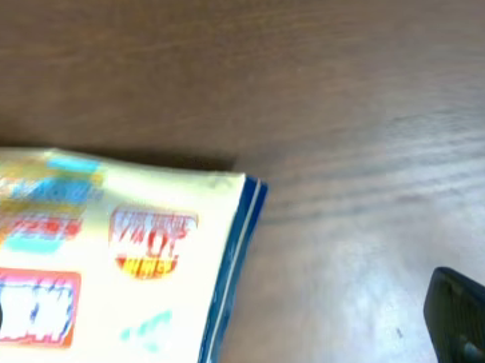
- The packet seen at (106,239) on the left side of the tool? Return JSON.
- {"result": true}
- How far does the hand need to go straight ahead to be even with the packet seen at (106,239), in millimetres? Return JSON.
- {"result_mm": 81}
